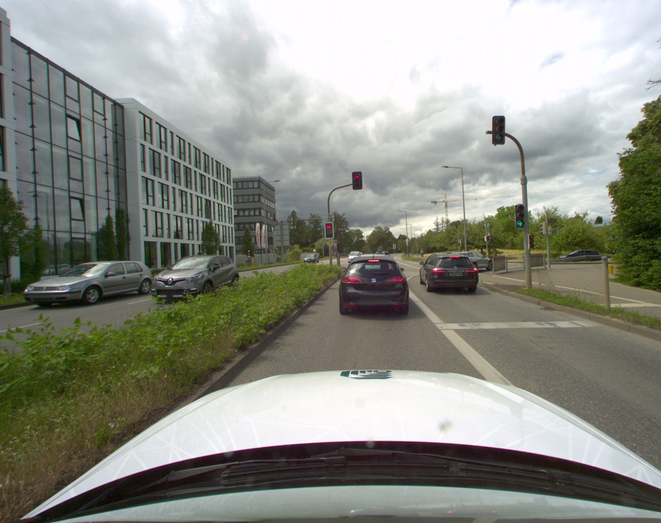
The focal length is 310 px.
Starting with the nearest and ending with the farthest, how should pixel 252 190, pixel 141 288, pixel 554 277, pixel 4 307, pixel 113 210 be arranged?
pixel 4 307
pixel 141 288
pixel 554 277
pixel 113 210
pixel 252 190

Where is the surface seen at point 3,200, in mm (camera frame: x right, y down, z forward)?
(-17220, -3234, 18395)

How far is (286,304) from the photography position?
6978mm

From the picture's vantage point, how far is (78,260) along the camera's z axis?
1173 inches

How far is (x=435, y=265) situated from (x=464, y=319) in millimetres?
4551

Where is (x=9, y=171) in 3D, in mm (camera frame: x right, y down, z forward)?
(-21454, -6038, 23217)

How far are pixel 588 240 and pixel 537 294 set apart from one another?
1672 inches

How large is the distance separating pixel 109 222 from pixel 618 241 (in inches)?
1569

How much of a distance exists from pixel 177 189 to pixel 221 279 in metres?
34.9

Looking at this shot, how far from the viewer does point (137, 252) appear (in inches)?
1392

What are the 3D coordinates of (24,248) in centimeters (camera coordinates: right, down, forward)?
(-1663, -76, 1898)

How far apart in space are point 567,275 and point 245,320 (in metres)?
17.5

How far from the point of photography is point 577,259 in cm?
2972

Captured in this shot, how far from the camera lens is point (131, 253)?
35394 mm

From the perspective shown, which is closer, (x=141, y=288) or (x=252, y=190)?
(x=141, y=288)

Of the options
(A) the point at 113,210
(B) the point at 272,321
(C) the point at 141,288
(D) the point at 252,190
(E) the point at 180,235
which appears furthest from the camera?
(D) the point at 252,190

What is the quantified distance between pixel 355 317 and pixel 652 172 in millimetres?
12001

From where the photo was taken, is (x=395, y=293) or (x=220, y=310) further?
(x=395, y=293)

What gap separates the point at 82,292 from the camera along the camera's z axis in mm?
11224

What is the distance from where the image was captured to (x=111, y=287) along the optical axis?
40.2ft

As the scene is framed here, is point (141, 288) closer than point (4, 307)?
No

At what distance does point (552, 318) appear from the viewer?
21.4ft

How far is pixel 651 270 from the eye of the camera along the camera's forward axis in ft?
32.9
